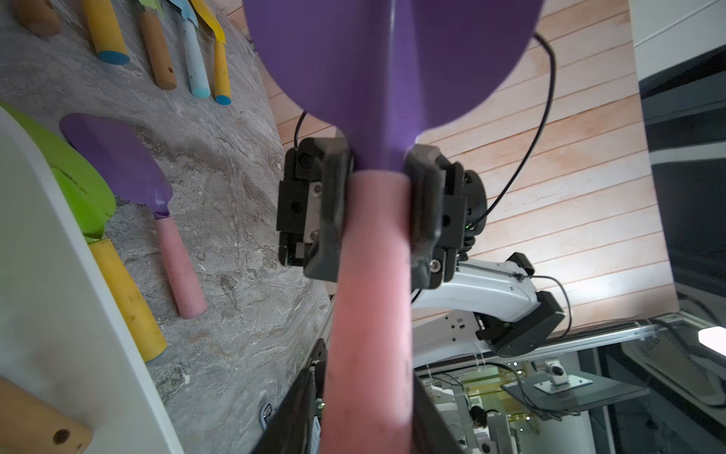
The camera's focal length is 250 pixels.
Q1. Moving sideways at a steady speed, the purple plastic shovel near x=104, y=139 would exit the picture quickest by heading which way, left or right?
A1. Left.

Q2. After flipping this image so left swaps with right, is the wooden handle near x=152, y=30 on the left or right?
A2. Right.

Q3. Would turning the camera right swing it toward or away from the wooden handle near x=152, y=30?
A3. Away from.

